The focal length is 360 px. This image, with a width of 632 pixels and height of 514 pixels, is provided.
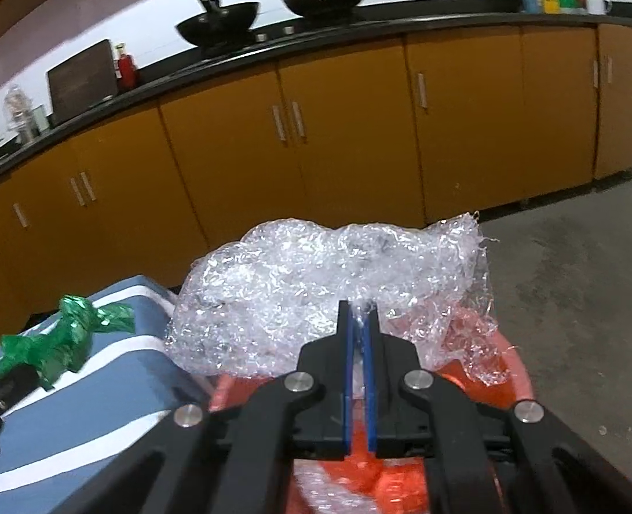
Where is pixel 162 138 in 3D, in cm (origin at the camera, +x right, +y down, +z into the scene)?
(-48.3, -35.2, 98.5)

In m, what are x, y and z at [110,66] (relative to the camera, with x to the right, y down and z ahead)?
(-0.975, -0.831, 1.264)

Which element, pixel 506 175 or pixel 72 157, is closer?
pixel 72 157

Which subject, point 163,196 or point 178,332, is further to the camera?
point 163,196

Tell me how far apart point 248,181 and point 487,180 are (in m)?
0.81

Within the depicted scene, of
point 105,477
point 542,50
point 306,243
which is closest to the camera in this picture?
point 105,477

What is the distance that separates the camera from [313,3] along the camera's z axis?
974mm

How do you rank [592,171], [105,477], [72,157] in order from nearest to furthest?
[105,477] → [72,157] → [592,171]

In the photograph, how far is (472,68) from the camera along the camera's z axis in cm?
90.3

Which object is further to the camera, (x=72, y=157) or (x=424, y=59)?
(x=72, y=157)

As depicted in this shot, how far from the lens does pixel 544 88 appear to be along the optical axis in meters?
0.93

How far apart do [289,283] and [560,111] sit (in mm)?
1311

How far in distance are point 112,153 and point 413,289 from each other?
1165 millimetres

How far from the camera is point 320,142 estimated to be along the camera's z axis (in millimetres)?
1028

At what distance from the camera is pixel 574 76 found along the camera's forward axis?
893 millimetres

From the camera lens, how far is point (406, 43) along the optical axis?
866mm

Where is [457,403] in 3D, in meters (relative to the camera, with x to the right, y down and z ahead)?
(0.030, 0.034, 0.070)

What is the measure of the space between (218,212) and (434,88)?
31.06 inches

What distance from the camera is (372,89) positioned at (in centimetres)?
94.4

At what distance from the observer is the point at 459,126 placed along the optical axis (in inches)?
39.82

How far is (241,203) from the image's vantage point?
1.12m

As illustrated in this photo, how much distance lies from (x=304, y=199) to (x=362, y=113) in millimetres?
327

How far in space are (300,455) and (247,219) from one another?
112.0 centimetres
